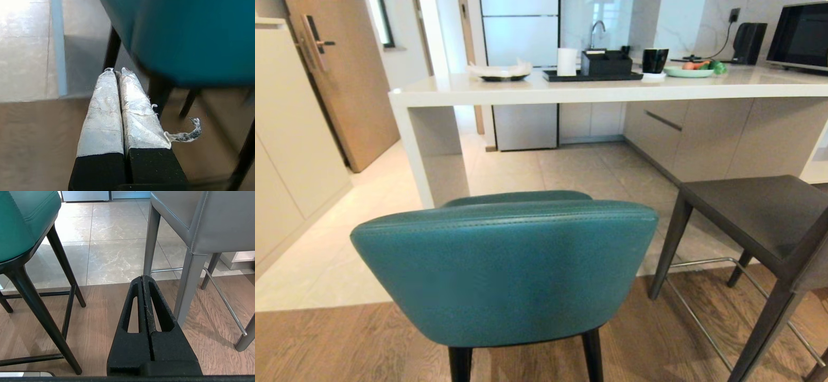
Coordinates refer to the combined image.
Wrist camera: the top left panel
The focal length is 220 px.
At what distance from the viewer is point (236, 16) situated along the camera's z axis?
27.5 cm

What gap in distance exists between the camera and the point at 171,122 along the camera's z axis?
1052mm

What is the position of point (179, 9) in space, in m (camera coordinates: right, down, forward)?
(0.061, -0.102, 0.275)

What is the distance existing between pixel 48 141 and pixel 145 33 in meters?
0.697

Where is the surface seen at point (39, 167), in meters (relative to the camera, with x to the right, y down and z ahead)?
(-0.323, 0.264, 0.786)

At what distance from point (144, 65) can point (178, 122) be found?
2.439 ft

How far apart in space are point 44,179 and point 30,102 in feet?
1.274

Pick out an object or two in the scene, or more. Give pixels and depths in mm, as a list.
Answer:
- teal stool (217, 21): 280 mm

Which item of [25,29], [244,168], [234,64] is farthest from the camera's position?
[25,29]

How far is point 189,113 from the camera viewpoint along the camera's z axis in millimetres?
1117

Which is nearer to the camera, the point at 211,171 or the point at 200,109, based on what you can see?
the point at 211,171

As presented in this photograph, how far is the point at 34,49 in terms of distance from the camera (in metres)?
1.301

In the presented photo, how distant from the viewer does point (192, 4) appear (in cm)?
26.6

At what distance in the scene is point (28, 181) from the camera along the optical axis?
2.434 ft

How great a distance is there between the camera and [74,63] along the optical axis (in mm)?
1251

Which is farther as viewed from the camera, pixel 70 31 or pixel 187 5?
pixel 70 31

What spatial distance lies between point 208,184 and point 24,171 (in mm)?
610

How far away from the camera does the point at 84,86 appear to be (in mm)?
1125
